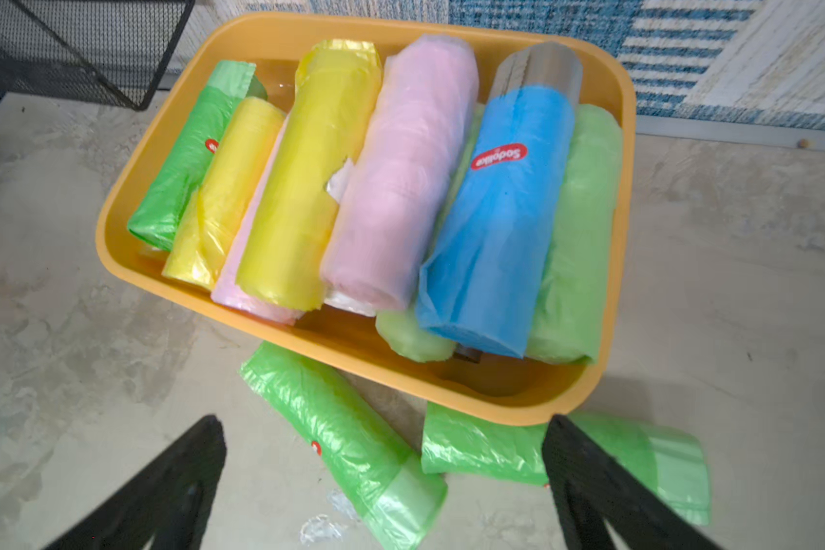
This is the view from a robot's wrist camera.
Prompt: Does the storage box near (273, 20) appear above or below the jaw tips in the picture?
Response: above

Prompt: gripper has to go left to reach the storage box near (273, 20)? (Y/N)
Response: Y

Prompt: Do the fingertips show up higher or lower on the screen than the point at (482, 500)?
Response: higher

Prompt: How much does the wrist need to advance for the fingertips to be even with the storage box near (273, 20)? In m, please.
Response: 0.30 metres

